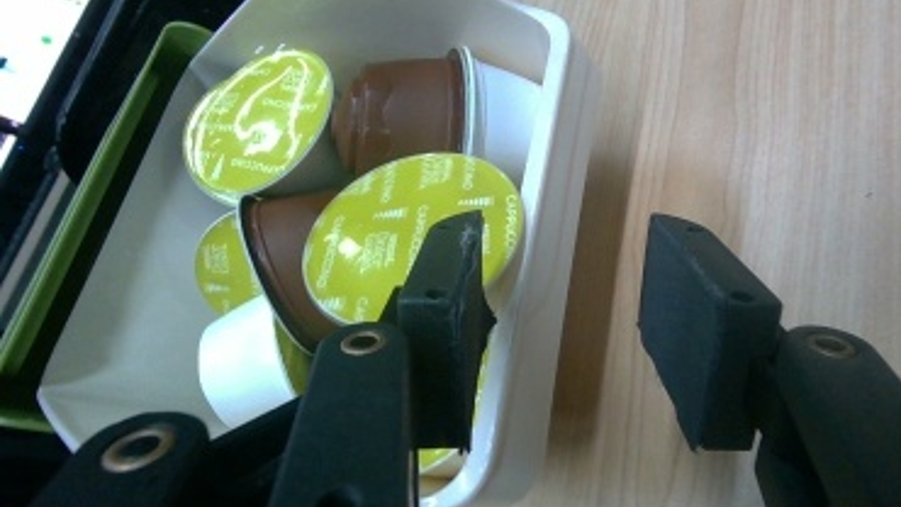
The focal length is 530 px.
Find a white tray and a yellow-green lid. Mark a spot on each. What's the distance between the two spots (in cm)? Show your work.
White tray: pixel (359, 3), depth ≈ 15.6 cm
Yellow-green lid: pixel (256, 123), depth ≈ 16.4 cm
Gap across the image ≈ 4.8 cm
Depth gap = 16.4 - 15.6 = 0.8 cm
Distance = √(gap across the image² + depth gap²) = √(4.8² + 0.8²) = 4.9 cm
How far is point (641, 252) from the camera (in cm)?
16.9
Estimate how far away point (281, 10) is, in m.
0.166
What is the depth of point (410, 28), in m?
0.160
